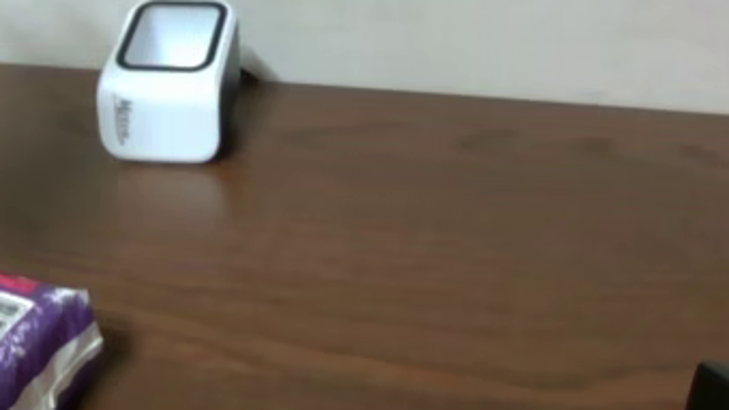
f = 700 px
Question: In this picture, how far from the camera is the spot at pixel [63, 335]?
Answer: Maybe 0.280 m.

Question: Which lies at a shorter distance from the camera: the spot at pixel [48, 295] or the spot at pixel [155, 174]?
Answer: It looks like the spot at pixel [48, 295] is nearer.

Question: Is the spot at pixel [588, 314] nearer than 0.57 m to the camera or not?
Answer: Yes.

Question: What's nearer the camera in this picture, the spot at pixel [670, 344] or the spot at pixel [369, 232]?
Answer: Closer: the spot at pixel [670, 344]

